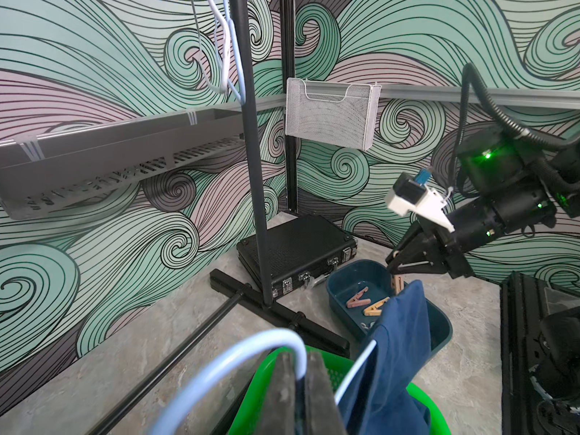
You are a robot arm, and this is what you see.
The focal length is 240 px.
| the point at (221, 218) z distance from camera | 76.9 cm |
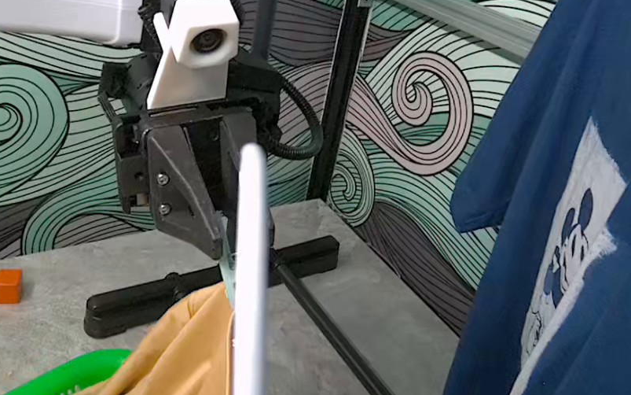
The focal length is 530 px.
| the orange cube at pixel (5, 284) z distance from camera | 63.0 cm |
